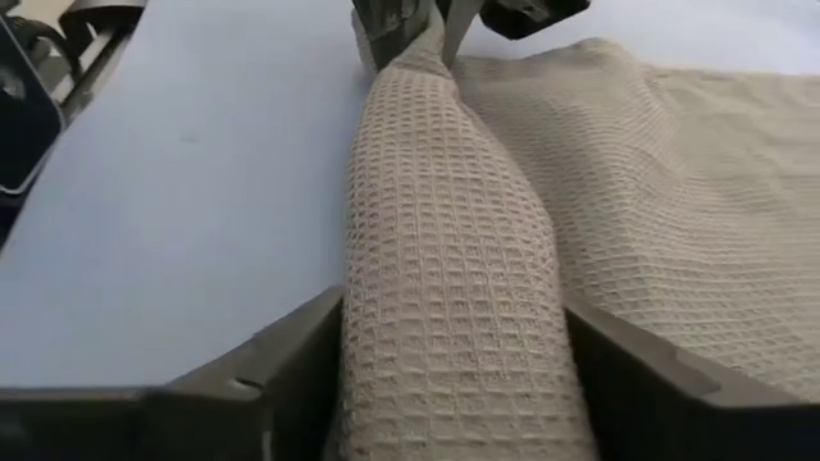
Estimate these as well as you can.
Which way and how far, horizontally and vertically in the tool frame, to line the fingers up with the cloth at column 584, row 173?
5.3 cm right and 2.3 cm up.
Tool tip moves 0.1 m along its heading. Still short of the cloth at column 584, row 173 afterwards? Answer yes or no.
No.
